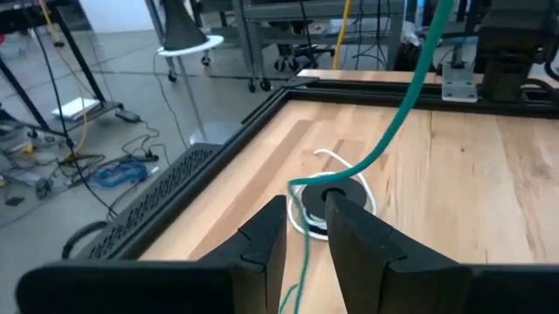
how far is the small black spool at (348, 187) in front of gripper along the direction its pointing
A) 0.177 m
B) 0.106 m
A) 0.177 m

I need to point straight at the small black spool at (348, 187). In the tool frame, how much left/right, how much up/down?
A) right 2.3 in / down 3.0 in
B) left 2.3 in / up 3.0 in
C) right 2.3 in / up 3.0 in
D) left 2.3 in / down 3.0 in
A) right 2.3 in / down 3.0 in

